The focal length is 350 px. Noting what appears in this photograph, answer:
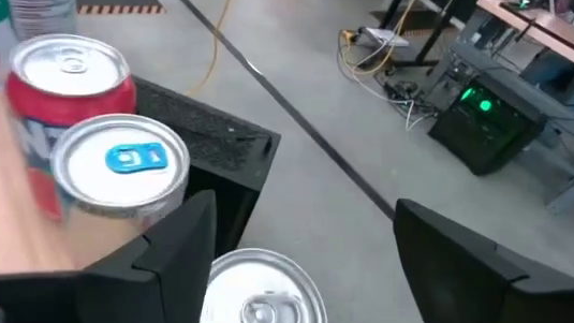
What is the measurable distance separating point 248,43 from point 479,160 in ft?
5.738

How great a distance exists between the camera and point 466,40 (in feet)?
7.605

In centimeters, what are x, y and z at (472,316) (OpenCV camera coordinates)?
(3.8, 3.2, 7.2)

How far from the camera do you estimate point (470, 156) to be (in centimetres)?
223.5

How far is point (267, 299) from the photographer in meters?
0.138

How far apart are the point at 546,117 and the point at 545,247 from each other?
0.732 meters

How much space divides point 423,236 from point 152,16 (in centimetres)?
264.1

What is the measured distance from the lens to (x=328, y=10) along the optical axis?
347.7 centimetres

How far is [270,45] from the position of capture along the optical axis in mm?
2594

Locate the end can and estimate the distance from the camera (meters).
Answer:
(260, 306), 0.137 meters

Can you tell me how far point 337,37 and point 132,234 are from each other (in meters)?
3.192

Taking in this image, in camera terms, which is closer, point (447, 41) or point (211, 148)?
point (211, 148)

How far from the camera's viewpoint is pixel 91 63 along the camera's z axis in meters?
0.186

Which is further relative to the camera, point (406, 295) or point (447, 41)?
point (447, 41)

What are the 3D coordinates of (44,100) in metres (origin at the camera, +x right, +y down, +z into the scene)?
(-0.119, -0.030, 0.167)

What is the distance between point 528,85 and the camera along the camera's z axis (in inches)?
82.42

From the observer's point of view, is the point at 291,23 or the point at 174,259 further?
the point at 291,23

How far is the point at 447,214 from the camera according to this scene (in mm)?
1888
